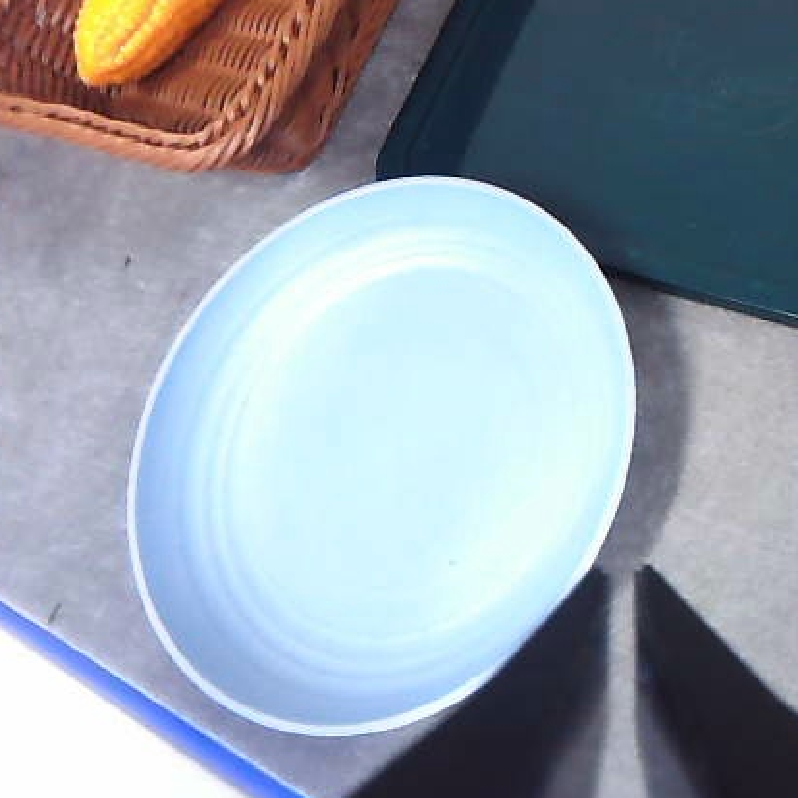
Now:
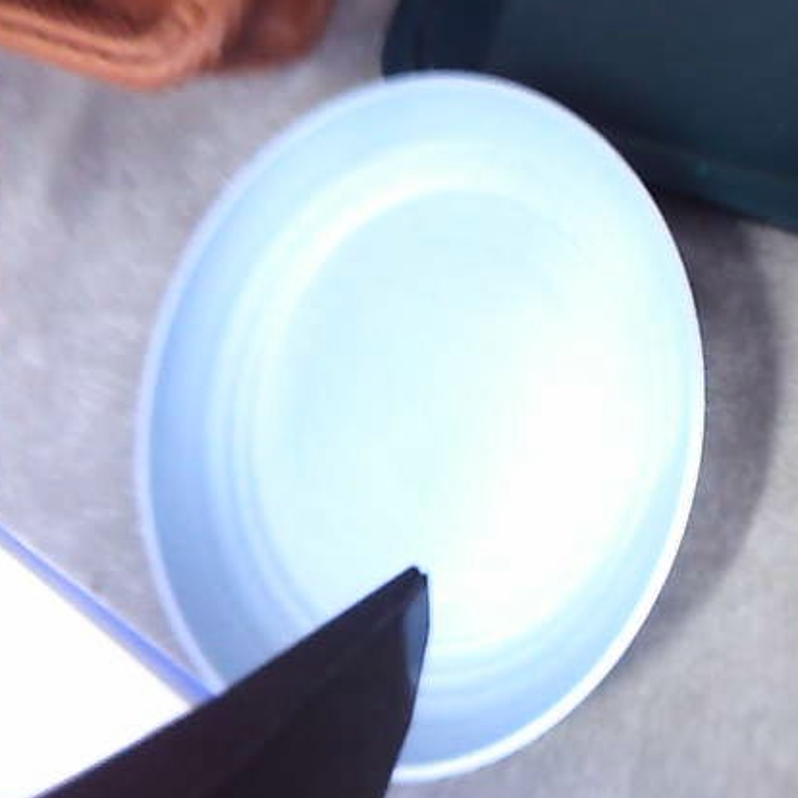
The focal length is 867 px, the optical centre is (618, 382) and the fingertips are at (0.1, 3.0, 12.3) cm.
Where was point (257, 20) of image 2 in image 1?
[279, 127]
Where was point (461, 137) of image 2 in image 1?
[444, 225]
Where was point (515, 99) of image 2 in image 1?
[494, 196]
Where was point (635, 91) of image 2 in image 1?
[585, 198]
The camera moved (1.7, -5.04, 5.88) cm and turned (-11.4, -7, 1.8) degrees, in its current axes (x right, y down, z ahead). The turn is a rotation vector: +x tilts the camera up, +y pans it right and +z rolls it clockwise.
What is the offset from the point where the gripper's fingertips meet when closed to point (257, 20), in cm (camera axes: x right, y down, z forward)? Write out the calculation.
Same point in image 1: (279, 127)
Lens distortion: small
With the camera's turn undone = (279, 127) rotated by (11.4, 7, -1.8) degrees = (364, -50)
Parallax in x = 364 − 257 = 107 px
Pixels from centre = 364 − 618 = -254 px
Depth = (focal length × move right − pixels from centre × move ahead) / parallax = (867 × 1.7 − (-254) × 5.88) / 107 = (1473.9 − (-1493.52)) / 107 = 2967.42 / 107 = 27.7 cm
Right of the camera = (x − centre x) × depth / focal length = (257 − 618) × 27.7 / 867 = -11.5 cm
Down from the camera = (y − centre y) × depth / focal length = (20 − 382) × 27.7 / 867 = -11.6 cm
Offset = (right, down, depth) − fingertips = (-11.5, -11.6, 27.7) − (0.1, 3.0, 12.3) = (-11.6, -14.6, 15.4) cm
If I closed now, would that point be between the fingertips? no
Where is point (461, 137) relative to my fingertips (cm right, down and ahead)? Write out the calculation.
Same point in image 1: (444, 225)
Lens distortion: small
With the camera's turn undone = (444, 225) rotated by (11.4, 7, -1.8) degrees = (538, 46)
Parallax in y = 46 − 137 = -91 px
Pixels from centre = 46 − 382 = -336 px
Depth = (focal length × move down − pixels from centre × move ahead) / parallax = (867 × (-5.04) − (-336) × 5.88) / (-91) = (-4369.68 − (-1975.68)) / (-91) = -2394 / (-91) = 26.3 cm
Right of the camera = (x − centre x) × depth / focal length = (461 − 618) × 26.3 / 867 = -4.8 cm
Down from the camera = (y − centre y) × depth / focal length = (137 − 382) × 26.3 / 867 = -7.4 cm
Offset = (right, down, depth) − fingertips = (-4.8, -7.4, 26.3) − (0.1, 3.0, 12.3) = (-4.9, -10.4, 14.0) cm
If I closed now, would that point be between the fingertips? no
